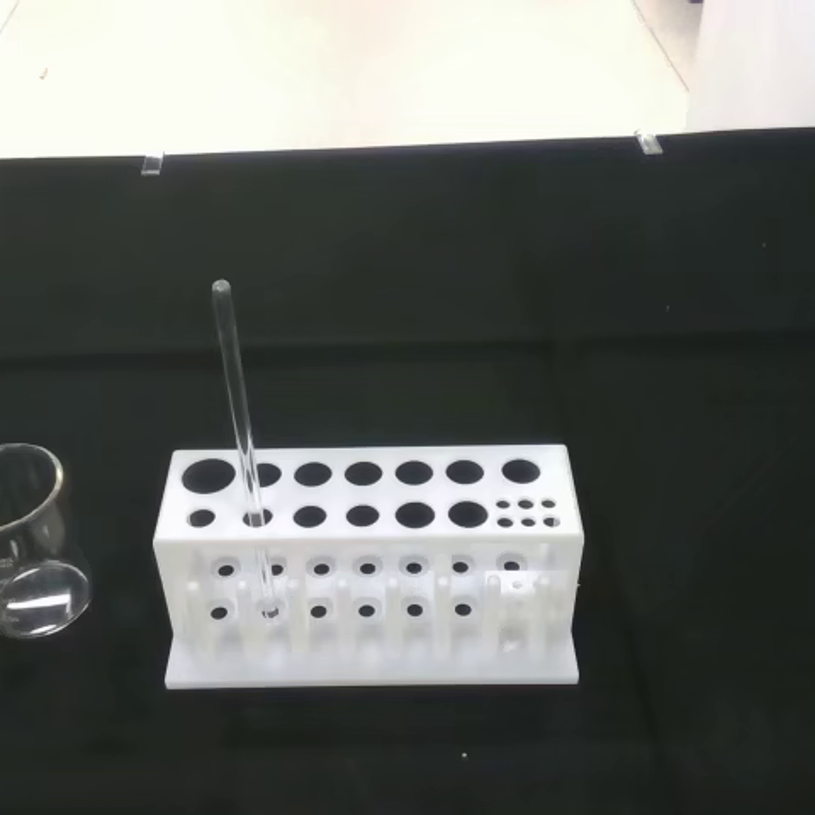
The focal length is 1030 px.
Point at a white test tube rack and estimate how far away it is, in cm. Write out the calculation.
Location: (428, 561)
Edge pixels: (160, 569), (580, 564)
Size in the image = √((580 - 160)² + (569 - 564)²) = 420 px
Actual size ≈ 22.6 cm
Depth = focal length · actual size / size in the image = 1030 · 22.6 / 420 = 55.4 cm
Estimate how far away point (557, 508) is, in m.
0.557
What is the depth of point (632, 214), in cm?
95.1
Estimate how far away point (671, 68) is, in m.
2.785
